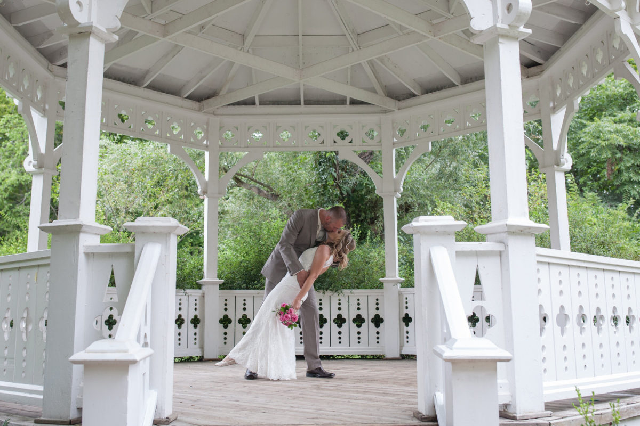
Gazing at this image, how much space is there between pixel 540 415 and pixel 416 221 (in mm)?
1328

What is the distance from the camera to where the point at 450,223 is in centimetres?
338

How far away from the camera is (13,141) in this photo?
1786 cm

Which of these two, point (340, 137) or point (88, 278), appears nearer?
point (88, 278)

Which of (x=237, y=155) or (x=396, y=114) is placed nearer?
(x=396, y=114)

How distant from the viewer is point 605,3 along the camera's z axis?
14.6ft

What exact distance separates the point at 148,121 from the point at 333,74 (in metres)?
2.59

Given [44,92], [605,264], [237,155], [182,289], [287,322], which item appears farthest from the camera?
[237,155]

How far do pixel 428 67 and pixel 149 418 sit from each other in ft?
18.3

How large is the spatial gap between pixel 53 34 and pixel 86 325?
3880 mm

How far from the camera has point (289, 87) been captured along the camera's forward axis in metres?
7.69

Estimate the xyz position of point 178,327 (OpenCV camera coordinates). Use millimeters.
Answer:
(-1875, 1515, 7469)

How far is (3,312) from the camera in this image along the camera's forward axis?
12.5 feet

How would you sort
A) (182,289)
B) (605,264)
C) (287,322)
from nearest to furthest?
(605,264), (287,322), (182,289)

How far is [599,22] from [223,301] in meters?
5.63

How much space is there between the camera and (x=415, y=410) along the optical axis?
3561 mm

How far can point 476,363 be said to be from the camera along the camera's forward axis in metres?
2.68

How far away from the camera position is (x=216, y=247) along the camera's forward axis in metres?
7.75

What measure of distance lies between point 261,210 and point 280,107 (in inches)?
303

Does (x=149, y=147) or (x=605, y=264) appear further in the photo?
(x=149, y=147)

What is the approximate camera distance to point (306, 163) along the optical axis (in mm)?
15453

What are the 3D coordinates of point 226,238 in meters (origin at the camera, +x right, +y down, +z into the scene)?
(-2.51, 0.70, 15.20)

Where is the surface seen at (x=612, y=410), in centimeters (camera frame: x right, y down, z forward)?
(167, 113, 323)
